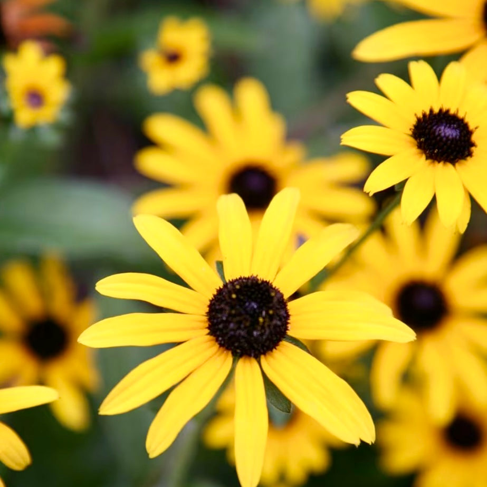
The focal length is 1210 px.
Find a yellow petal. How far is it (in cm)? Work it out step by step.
Location: (418, 39)
Edges: (352, 52), (480, 29)
Apparent size = sqrt((480 - 352)**2 + (52 - 29)**2) = 130 px
Actual size ~ 3.1 cm
Depth = focal length * actual size / apparent size = 1210 * 3.1 / 130 = 28.9 cm
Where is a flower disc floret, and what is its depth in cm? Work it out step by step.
Location: (248, 317)
Edges: (210, 301), (286, 332)
Apparent size = sqrt((286 - 210)**2 + (332 - 301)**2) = 82 px
Actual size ~ 1.6 cm
Depth = focal length * actual size / apparent size = 1210 * 1.6 / 82 = 23.6 cm
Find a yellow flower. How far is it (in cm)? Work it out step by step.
Location: (243, 166)
Edges: (140, 152), (370, 198)
Apparent size = sqrt((370 - 140)**2 + (198 - 152)**2) = 235 px
Actual size ~ 6.7 cm
Depth = focal length * actual size / apparent size = 1210 * 6.7 / 235 = 34.5 cm
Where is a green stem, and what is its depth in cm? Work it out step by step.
Location: (356, 244)
Edges: (309, 291), (401, 191)
Apparent size = sqrt((401 - 309)**2 + (291 - 191)**2) = 136 px
Actual size ~ 2.8 cm
Depth = focal length * actual size / apparent size = 1210 * 2.8 / 136 = 24.9 cm
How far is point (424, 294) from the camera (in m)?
0.326
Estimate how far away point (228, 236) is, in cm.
24.1
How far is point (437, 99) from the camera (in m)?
0.249
